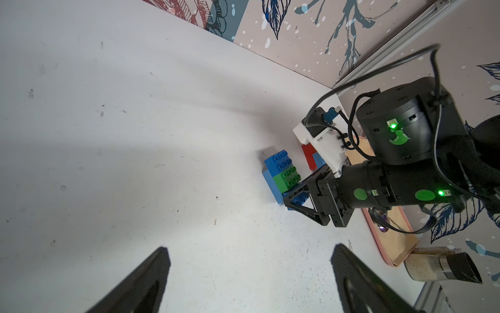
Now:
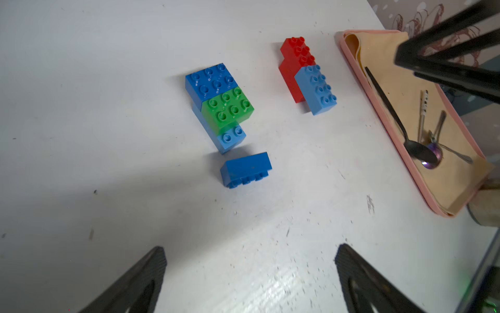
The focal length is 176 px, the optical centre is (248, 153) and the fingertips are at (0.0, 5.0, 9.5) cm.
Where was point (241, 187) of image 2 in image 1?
[284, 213]
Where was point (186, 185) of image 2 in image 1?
[258, 205]
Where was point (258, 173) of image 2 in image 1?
[301, 199]
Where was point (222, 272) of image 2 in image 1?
[275, 265]
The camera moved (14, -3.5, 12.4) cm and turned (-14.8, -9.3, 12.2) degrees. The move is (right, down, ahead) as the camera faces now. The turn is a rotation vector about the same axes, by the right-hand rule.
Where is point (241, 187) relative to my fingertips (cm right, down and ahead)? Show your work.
Same point in image 1: (284, 213)
Lens distortion: small
With the camera's turn undone = (284, 213) rotated by (14.8, 9.3, -12.2) degrees = (320, 156)
Disparity in x = 320 − 241 = 79 px
Pixels from centre = 320 − 248 = 72 px
Depth = (focal length × move right − pixels from centre × move ahead) ÷ disparity = (176 × 14 − 72 × 12.4) ÷ 79 = (2464 − 892.8) ÷ 79 = 1571.2 ÷ 79 = 19.9 cm
Right of the camera ≈ -0.9 cm
Down from the camera ≈ 3.7 cm
From the fingertips = (right, down, depth) − fingertips = (-0.9, 3.7, 19.9) − (0.0, 5.0, 9.5) = (-0.9, -1.3, 10.4) cm
Would closing now pinch that exact spot? no
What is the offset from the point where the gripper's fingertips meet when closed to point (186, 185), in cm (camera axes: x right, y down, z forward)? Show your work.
Same point in image 1: (258, 205)
Lens distortion: small
With the camera's turn undone = (258, 205) rotated by (14.8, 9.3, -12.2) degrees = (292, 153)
Disparity in x = 292 − 186 = 106 px
Pixels from centre = 292 − 248 = 44 px
Depth = (focal length × move right − pixels from centre × move ahead) ÷ disparity = (176 × 14 − 44 × 12.4) ÷ 106 = (2464 − 545.6) ÷ 106 = 1918.4 ÷ 106 = 18.1 cm
Right of the camera ≈ -6.4 cm
Down from the camera ≈ 3.1 cm
From the fingertips = (right, down, depth) − fingertips = (-6.4, 3.1, 18.1) − (0.0, 5.0, 9.5) = (-6.4, -1.9, 8.6) cm
Would closing now pinch that exact spot? no
